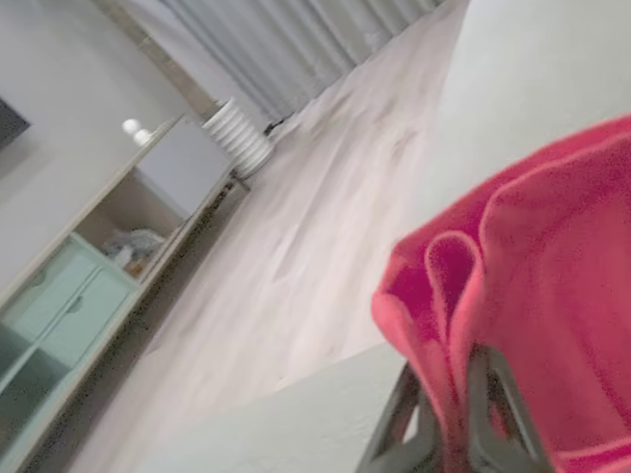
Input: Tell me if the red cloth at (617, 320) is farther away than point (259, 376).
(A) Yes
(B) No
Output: (B)
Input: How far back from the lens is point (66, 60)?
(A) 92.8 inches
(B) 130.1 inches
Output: (B)
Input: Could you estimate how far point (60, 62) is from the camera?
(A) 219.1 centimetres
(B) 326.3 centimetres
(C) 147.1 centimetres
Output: (B)
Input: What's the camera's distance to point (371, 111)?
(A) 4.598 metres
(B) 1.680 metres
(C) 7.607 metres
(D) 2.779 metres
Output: (D)
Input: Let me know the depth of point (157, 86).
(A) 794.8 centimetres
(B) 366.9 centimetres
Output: (B)
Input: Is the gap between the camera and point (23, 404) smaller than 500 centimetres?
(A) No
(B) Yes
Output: (B)
